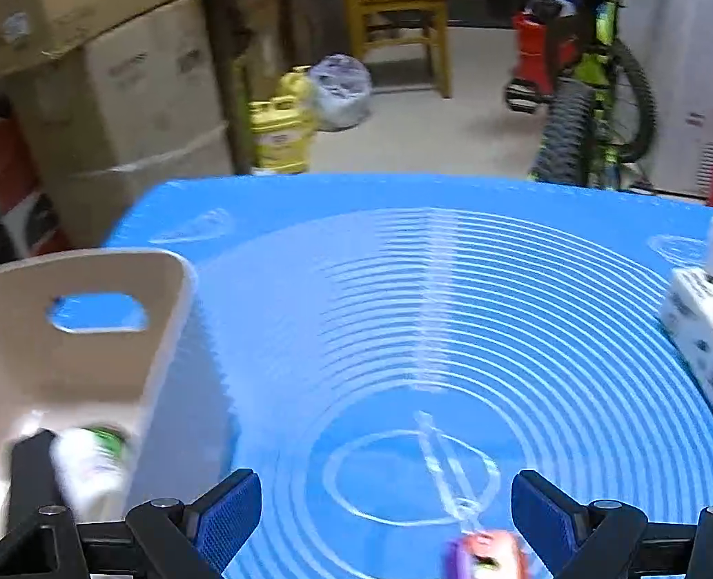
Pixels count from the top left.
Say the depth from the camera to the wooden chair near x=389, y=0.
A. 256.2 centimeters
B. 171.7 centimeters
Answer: B
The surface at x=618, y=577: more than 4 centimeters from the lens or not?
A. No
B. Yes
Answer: B
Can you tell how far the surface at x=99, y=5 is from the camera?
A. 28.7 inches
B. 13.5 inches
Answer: A
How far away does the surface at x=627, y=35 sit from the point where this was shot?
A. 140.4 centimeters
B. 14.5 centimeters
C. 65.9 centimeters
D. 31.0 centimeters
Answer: A
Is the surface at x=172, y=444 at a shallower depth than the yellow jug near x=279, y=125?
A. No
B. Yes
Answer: B
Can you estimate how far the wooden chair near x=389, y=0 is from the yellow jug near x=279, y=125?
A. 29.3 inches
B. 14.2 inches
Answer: A
